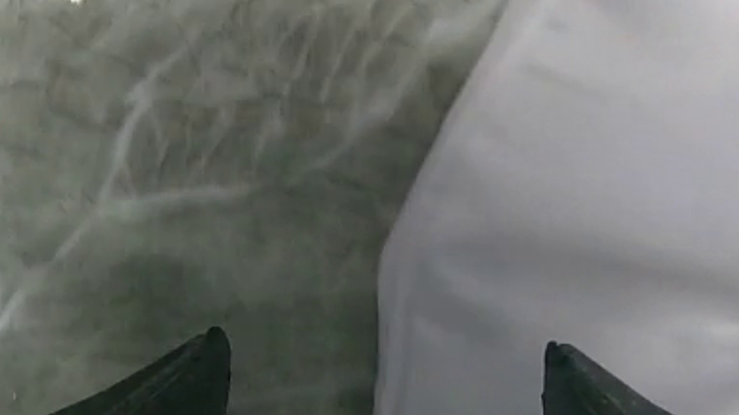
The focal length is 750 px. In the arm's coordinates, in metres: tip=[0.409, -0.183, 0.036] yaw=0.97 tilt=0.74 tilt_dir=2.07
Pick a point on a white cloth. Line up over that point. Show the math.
White cloth: pixel (713, 170)
Spot straight below the gripper: (352, 325)
Offset right in the image ≈ 0.072 m
Offset up in the image ≈ 0.035 m
Image right, in the arm's axes = (cos(yaw), sin(yaw)) = (cos(0.97), sin(0.97)) = (0.565, 0.825)
Image up, in the arm's axes = (-sin(yaw), cos(yaw)) = (-0.825, 0.565)
Move = offset right · image right + offset up · image up = 0.072 · (0.565, 0.825) + 0.035 · (-0.825, 0.565) = (0.012, 0.079) m
New position = tip + move = (0.409, -0.183) + (0.012, 0.079) = (0.421, -0.104) m
Length of the move = √(0.012² + 0.079²) = 0.080 m
Already lined up (within 0.02 m)? 0.080 ≥ 0.02, so no
